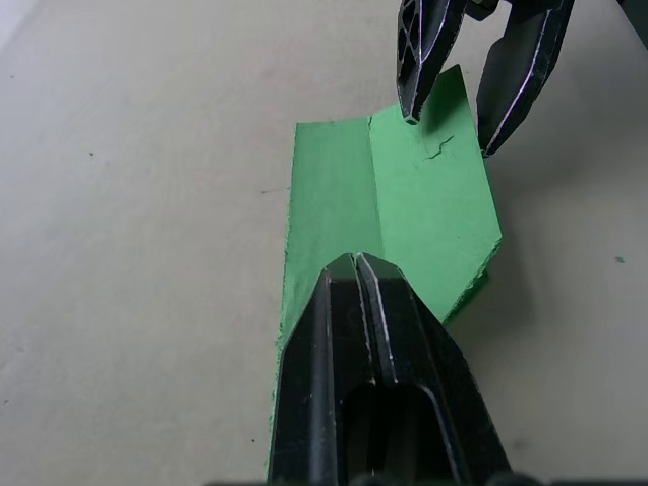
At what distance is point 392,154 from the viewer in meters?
0.15

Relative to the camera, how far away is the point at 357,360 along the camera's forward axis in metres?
0.06

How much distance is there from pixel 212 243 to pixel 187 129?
58 millimetres

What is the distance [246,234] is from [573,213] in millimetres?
122

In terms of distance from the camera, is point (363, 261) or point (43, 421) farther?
point (43, 421)

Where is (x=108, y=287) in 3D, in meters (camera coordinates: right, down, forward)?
(-0.070, 0.014, 0.129)

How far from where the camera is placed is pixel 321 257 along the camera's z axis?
0.439 feet

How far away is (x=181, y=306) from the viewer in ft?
0.41

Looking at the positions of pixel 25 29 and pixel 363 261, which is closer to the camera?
pixel 363 261

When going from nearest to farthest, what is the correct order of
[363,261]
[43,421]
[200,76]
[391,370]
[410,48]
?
[391,370], [363,261], [43,421], [410,48], [200,76]

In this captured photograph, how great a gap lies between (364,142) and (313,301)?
0.344 feet

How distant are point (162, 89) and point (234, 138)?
4.7 centimetres

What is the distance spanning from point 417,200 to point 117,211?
0.11 m

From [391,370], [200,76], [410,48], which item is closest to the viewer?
[391,370]

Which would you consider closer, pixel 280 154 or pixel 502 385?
pixel 502 385

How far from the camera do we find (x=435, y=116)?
136mm

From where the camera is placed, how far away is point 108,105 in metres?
0.17

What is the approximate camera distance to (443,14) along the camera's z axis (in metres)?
0.12

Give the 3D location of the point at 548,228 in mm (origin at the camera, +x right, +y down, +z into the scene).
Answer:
(83, -5, 147)

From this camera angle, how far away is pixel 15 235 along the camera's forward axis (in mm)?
137

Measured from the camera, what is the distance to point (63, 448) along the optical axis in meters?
0.10

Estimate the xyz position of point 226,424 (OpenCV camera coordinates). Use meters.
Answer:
(-0.027, 0.050, 0.110)
